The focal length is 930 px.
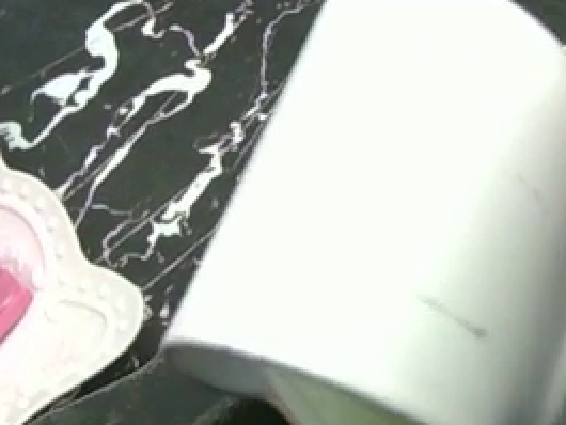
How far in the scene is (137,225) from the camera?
355mm

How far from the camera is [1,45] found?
42.2cm

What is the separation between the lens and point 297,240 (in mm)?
83

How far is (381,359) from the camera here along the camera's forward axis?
7.9 cm

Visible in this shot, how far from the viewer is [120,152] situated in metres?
0.376

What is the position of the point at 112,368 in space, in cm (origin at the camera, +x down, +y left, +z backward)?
(4.8, 5.1, -31.6)

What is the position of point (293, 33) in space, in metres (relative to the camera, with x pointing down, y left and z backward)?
(-0.077, -0.006, -0.402)

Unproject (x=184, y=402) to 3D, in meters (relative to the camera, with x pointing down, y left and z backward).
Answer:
(0.016, 0.008, -0.085)

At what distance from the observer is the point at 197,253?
13.50 inches

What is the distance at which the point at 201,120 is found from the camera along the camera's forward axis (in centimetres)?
38.0

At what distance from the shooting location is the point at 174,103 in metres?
0.388

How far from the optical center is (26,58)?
0.416 meters

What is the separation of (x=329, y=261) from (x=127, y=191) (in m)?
0.289

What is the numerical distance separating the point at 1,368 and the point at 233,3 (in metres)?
0.184
